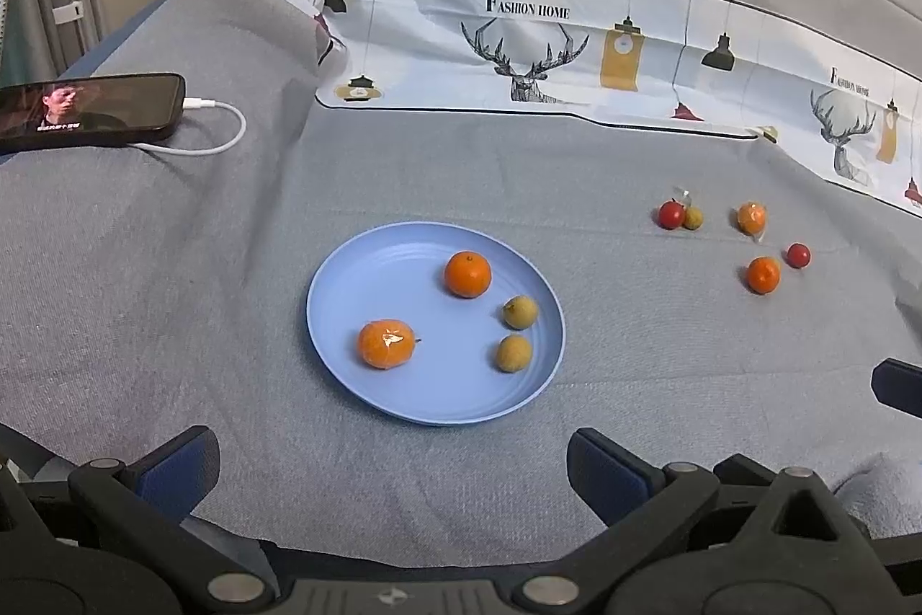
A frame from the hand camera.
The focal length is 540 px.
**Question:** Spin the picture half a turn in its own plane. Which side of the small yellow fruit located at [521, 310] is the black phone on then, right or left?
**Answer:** Right

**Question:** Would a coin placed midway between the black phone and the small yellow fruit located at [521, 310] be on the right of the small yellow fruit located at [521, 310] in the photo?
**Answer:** No

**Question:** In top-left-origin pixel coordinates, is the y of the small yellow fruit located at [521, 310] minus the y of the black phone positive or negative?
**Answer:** Positive

